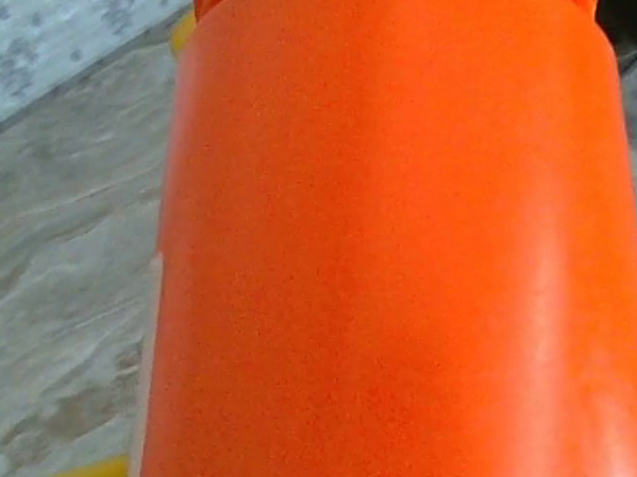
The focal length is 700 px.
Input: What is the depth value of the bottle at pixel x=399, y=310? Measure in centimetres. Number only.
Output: 5.5
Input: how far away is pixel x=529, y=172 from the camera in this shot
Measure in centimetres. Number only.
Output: 6.0
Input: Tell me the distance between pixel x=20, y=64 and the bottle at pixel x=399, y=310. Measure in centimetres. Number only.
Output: 56.5
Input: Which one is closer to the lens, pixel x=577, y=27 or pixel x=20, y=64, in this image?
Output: pixel x=577, y=27
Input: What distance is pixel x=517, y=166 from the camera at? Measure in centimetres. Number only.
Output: 5.9
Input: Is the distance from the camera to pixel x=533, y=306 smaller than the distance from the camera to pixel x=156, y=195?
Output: yep
